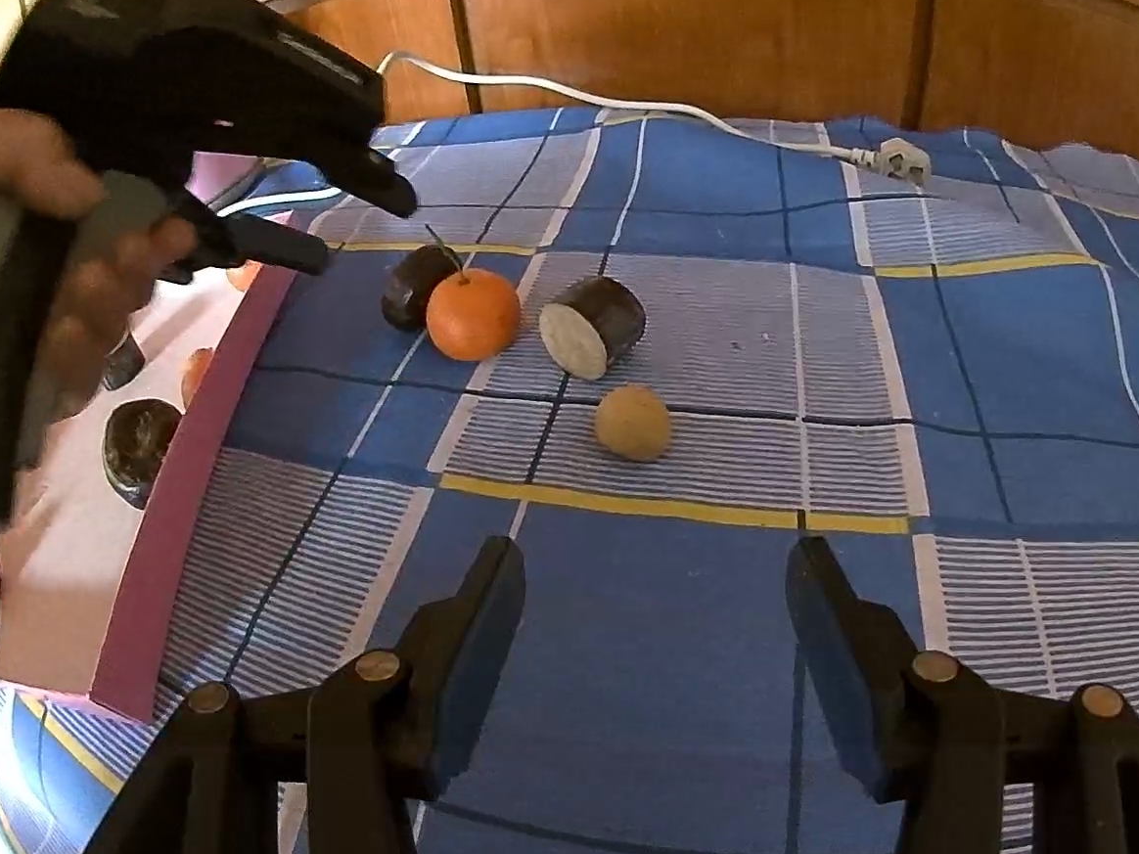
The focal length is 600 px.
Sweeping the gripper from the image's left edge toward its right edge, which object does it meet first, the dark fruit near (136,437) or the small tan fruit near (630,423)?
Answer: The dark fruit.
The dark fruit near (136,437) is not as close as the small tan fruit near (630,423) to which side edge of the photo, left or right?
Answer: Right.
